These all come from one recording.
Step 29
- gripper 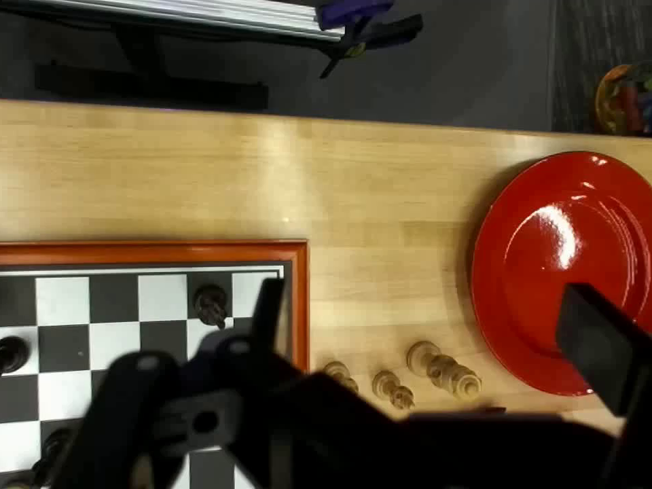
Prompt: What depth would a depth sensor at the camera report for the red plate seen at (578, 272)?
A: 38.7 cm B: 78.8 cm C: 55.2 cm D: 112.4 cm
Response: C

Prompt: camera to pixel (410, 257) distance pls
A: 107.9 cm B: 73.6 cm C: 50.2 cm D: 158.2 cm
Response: C

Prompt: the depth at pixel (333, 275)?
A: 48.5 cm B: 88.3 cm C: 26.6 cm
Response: A

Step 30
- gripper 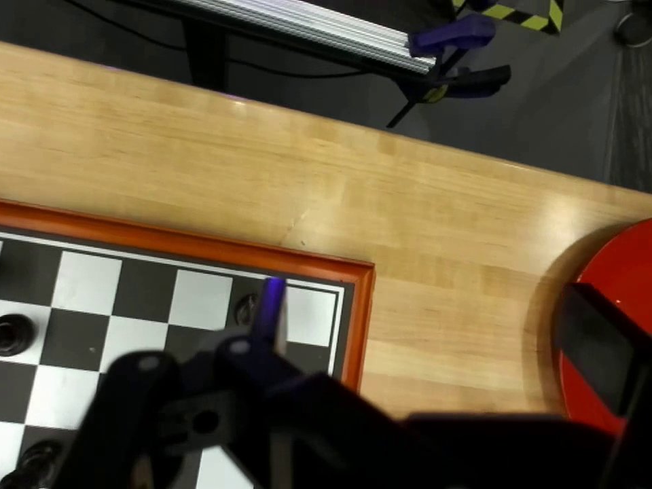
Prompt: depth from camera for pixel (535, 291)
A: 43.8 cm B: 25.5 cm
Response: A

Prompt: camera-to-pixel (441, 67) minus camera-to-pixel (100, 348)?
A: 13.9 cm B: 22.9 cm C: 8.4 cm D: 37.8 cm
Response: B

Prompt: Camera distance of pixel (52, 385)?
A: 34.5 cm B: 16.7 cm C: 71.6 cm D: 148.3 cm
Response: A

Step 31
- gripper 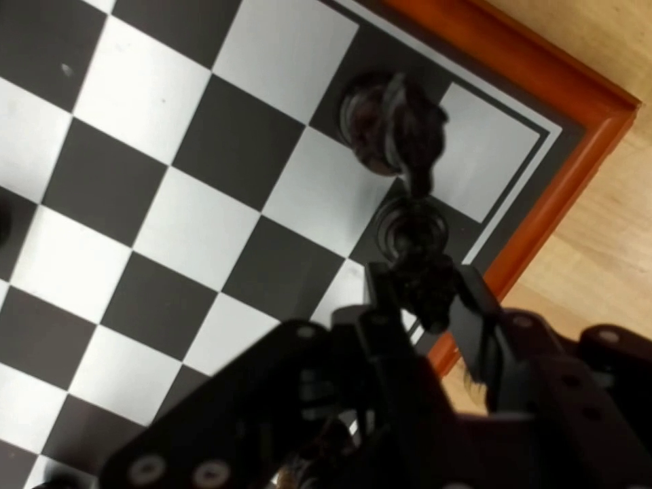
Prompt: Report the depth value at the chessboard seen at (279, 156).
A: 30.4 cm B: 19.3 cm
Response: B

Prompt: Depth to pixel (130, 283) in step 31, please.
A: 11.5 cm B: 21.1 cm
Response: B

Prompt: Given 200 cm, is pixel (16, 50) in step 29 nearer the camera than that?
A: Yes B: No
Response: A

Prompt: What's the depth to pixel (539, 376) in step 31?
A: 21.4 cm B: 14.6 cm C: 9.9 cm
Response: C

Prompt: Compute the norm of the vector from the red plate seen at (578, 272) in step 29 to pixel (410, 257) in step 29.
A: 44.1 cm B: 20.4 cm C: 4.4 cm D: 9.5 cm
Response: B

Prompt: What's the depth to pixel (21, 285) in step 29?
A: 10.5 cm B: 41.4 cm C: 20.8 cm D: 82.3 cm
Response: B

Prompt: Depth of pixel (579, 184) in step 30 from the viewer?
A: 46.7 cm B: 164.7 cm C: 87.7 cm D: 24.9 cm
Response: A

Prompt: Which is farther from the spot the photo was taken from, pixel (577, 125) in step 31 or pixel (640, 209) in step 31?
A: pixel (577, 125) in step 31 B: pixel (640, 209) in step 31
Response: B

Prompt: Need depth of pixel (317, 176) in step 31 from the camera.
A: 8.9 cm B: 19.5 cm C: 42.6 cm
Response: B

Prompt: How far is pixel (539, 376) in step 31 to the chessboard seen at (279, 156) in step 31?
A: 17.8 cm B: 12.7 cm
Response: B

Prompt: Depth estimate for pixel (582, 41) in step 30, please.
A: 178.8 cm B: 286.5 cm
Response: A

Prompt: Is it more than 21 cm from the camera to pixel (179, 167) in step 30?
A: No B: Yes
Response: B

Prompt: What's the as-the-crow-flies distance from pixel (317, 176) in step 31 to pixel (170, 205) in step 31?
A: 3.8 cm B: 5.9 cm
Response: B

